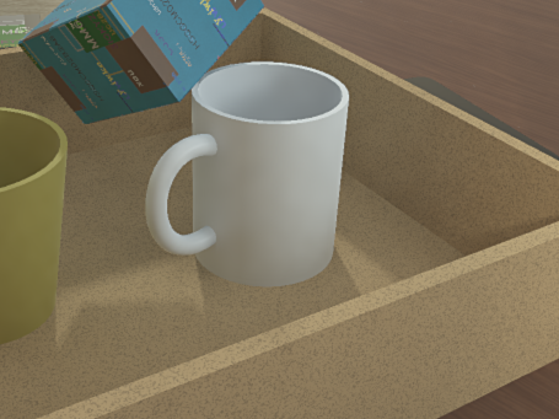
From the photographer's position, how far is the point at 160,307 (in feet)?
1.280

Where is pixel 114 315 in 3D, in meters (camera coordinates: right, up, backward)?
(-0.078, -0.050, -0.384)

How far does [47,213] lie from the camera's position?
34.1cm

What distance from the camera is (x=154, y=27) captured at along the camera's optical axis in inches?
14.93

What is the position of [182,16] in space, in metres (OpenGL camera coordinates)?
(-0.046, 0.092, -0.391)

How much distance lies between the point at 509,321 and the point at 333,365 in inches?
3.67

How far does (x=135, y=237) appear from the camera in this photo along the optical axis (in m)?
0.441

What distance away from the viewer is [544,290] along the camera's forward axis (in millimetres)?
341

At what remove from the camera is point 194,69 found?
394 mm

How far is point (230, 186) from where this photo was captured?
38.4 centimetres

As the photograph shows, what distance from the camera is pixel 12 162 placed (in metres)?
0.385

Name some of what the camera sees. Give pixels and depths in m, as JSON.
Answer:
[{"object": "mug", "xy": [258, 173], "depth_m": 0.376}, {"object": "box", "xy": [145, 25], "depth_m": 0.376}]
